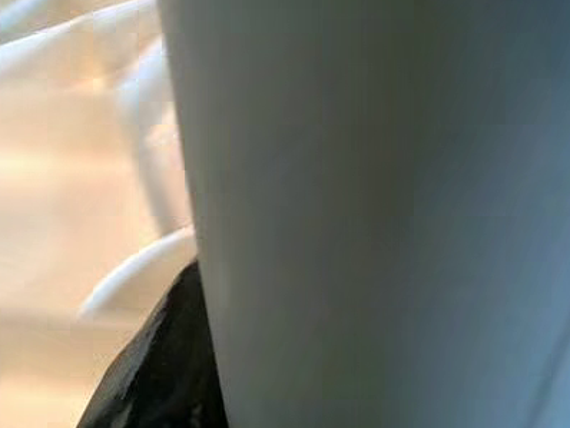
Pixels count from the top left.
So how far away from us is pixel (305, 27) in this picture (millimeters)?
Pixel (305, 27) sits about 49 millimeters away.
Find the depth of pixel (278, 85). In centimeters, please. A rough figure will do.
Depth: 5 centimeters.
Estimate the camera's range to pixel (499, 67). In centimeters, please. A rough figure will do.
Maybe 5 centimeters.
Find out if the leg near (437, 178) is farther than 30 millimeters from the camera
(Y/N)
Y
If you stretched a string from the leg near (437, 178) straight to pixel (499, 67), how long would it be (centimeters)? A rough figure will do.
Roughly 1 centimeter in a straight line.
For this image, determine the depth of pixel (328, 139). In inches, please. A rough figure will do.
About 2 inches.
